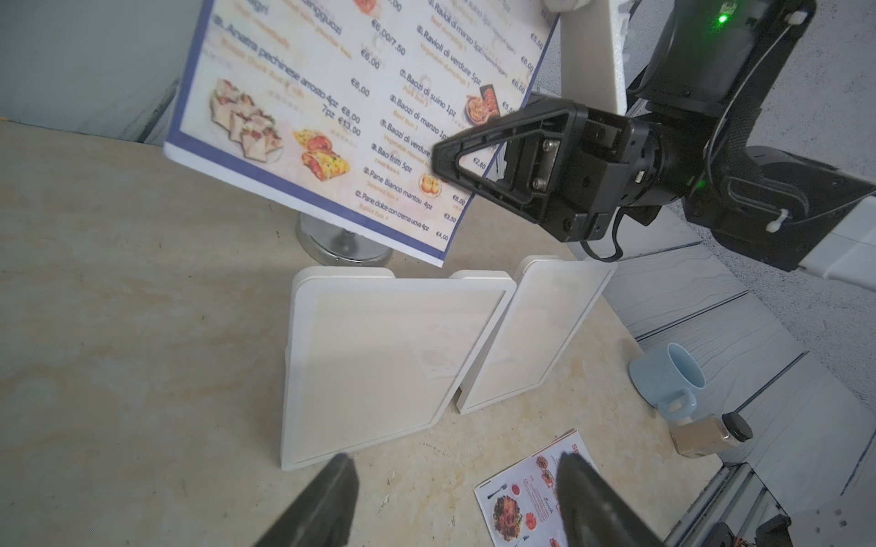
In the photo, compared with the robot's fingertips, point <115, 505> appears lower.
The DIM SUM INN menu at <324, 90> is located 14.9 centimetres from the end effector's fingertips.
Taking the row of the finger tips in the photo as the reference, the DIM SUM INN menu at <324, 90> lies above it.
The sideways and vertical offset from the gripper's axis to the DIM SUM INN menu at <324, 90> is 5.5 centimetres left and 10.1 centimetres up.
